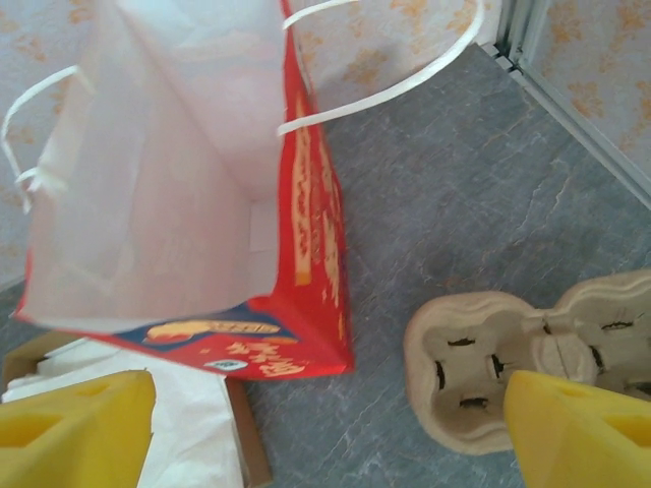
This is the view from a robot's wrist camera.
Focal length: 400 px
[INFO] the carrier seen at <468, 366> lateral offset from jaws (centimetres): 11.0 right
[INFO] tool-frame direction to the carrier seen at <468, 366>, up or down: down
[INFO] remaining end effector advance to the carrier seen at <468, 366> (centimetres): 17.0
